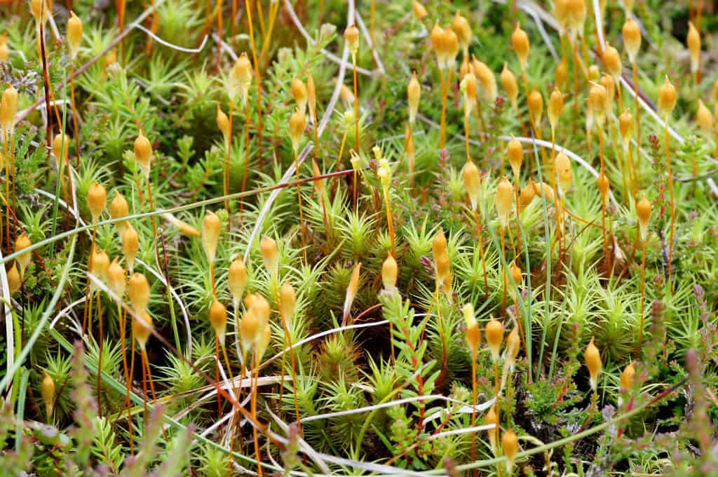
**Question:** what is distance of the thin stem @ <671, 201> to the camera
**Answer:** Approx. 199 millimeters

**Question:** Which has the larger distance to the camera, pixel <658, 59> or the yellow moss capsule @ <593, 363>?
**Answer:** Pixel <658, 59>

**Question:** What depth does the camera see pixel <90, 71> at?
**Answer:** Approx. 232 millimeters

